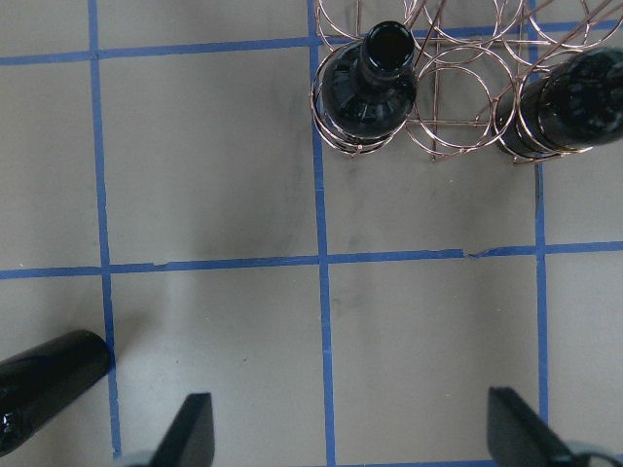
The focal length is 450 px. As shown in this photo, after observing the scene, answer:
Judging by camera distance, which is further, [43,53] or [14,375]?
[43,53]

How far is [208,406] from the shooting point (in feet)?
0.460

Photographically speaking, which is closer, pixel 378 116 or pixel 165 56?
pixel 378 116

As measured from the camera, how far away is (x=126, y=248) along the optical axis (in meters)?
0.503

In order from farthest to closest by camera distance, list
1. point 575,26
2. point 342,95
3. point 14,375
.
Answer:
1. point 575,26
2. point 14,375
3. point 342,95

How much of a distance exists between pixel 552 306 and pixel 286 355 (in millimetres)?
297

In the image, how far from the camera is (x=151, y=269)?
0.503 meters

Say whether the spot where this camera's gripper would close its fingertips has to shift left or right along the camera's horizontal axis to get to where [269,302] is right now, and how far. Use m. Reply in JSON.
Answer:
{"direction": "left", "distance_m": 0.064}

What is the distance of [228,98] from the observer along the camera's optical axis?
49.3 cm

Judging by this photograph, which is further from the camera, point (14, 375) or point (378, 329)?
point (378, 329)

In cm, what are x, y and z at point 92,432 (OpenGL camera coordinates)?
(-25.8, -23.2, -51.4)

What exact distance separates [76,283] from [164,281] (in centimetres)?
10.2

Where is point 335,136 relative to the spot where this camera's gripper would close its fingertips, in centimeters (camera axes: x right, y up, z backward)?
(0.4, 14.0, -22.1)

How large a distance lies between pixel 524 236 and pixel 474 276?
0.226 ft

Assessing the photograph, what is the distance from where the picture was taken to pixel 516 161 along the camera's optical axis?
48.5 cm

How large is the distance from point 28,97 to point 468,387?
586 mm

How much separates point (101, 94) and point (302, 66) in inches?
8.81

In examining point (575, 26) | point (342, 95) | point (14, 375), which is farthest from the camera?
point (575, 26)

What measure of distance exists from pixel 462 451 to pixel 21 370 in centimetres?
45.2

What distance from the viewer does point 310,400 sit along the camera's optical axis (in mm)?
504

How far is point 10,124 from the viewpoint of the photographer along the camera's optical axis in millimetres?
501

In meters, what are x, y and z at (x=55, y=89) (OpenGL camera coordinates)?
(-0.290, 0.156, -0.497)

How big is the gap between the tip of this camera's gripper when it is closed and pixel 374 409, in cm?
37.4

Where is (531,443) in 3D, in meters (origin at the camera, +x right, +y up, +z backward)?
(0.055, -0.055, -0.116)

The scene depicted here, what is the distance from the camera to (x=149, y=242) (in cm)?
50.2

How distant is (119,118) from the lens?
49.7 cm

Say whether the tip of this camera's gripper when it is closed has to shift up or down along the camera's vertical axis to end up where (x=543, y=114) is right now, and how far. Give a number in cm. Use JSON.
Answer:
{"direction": "up", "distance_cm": 15.2}
